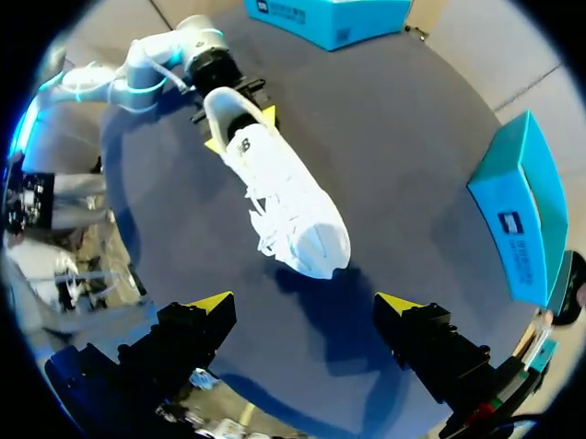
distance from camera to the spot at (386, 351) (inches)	10.2
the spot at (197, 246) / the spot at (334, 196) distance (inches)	9.6
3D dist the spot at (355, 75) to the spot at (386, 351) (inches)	21.0
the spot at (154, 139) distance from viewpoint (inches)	13.2
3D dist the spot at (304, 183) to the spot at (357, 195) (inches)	4.2
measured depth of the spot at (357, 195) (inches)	11.2
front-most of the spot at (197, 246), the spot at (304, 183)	spot at (304, 183)
